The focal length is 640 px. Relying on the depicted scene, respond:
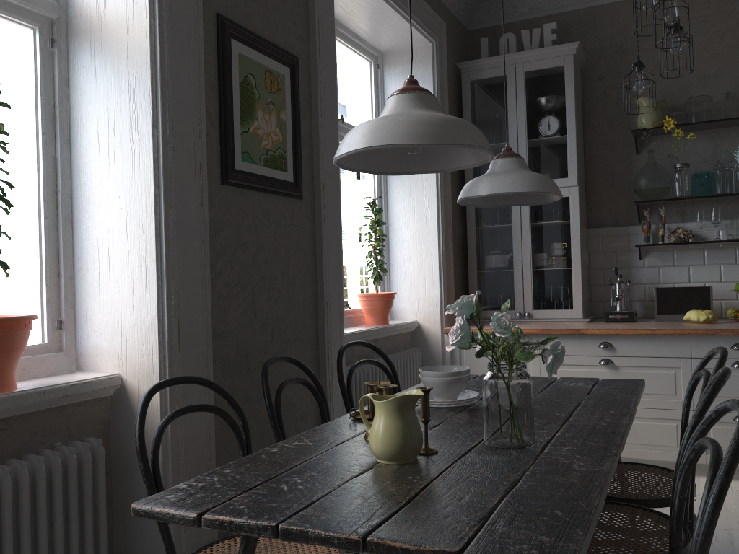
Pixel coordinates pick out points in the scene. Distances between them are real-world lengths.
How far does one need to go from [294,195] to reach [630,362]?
228 cm

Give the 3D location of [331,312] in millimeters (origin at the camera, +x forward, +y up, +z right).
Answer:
(2919, -163, -299)

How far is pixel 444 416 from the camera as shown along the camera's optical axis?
209cm

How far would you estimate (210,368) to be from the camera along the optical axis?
216 cm

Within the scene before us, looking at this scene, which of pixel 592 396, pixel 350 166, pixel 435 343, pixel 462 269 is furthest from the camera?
pixel 462 269

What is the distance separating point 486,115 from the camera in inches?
181

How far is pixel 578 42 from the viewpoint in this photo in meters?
4.31

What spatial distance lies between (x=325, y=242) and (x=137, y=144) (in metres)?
1.03

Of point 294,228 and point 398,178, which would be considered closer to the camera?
point 294,228

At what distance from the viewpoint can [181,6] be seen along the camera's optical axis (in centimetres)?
210

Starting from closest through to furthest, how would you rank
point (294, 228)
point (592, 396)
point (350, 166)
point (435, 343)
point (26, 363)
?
point (350, 166) → point (26, 363) → point (592, 396) → point (294, 228) → point (435, 343)

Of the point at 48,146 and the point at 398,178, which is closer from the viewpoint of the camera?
the point at 48,146

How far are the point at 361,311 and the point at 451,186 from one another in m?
1.17

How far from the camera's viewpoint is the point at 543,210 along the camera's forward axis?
4443 millimetres

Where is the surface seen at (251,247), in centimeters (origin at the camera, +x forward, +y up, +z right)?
(244, 11, -56)

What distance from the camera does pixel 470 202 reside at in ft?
8.04

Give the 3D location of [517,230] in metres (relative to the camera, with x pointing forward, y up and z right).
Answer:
(4.51, 0.33, 0.85)

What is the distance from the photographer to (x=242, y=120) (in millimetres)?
2402

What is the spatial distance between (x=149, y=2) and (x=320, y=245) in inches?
47.3

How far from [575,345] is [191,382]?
8.66ft

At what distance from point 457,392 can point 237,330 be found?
0.83 metres

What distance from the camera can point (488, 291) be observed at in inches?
181

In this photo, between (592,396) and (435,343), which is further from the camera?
(435,343)
